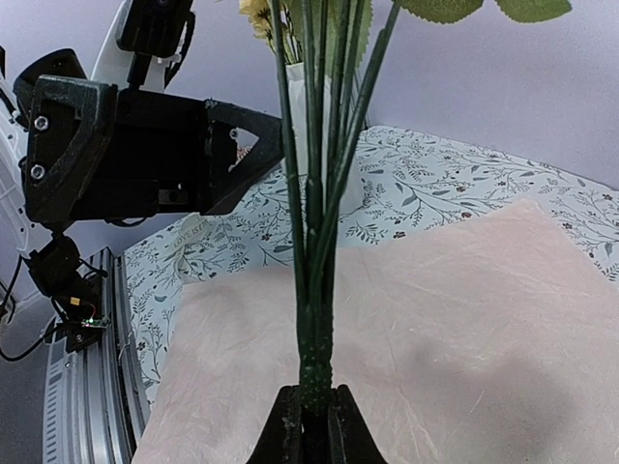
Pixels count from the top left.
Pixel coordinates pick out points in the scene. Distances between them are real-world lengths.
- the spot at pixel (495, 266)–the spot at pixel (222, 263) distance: 14.9 in
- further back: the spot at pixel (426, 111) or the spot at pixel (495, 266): the spot at pixel (426, 111)
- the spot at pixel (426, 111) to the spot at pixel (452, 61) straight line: 5.8 in
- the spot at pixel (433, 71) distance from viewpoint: 23.5 in
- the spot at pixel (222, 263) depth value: 19.2 in
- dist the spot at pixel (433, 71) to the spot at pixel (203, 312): 24.3 in
